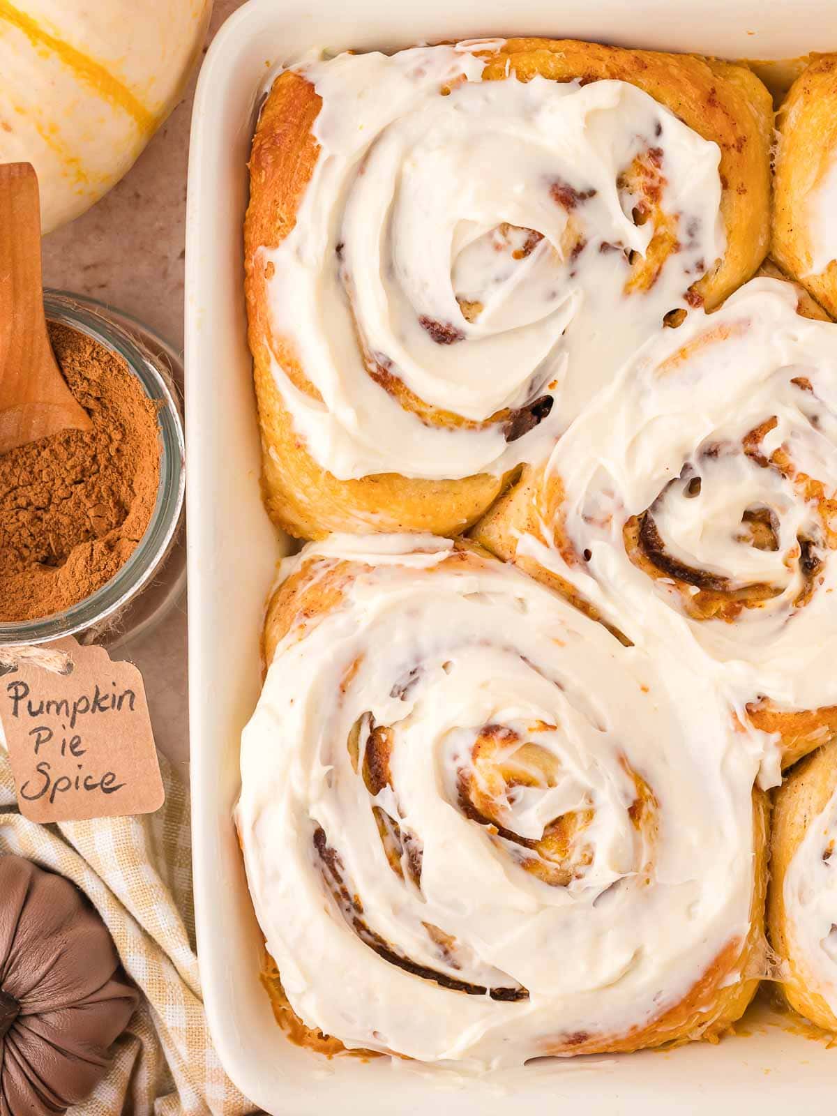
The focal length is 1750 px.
What's the distance from my viewpoint to the frosted cinnamon roll at (490,817), in mm? Roughly is fine.
Answer: 315
How far is pixel (594,271) from me, looking through this camera, in mm? Roughly is fine.
Answer: 320
how far the frosted cinnamon roll at (490,817) from pixel (88,656)
Report lengths in mm. Roughly is fine.
Answer: 103
Say whether pixel (245,91) is located less than 200 millimeters from the camera that shot this. Return a boolean.
Answer: false
